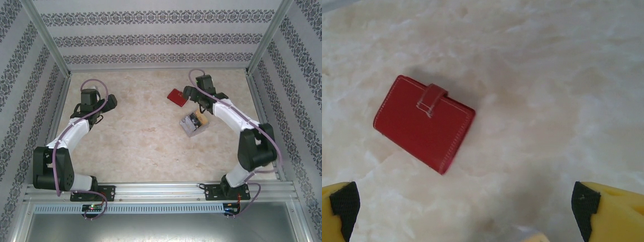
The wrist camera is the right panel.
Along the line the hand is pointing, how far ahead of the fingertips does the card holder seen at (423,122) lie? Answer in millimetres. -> The axial distance from the jaws to the card holder seen at (423,122) is 141 millimetres.
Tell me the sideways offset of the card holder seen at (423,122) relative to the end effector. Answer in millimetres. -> The off-center distance of the card holder seen at (423,122) from the gripper centerline is 44 millimetres to the left.
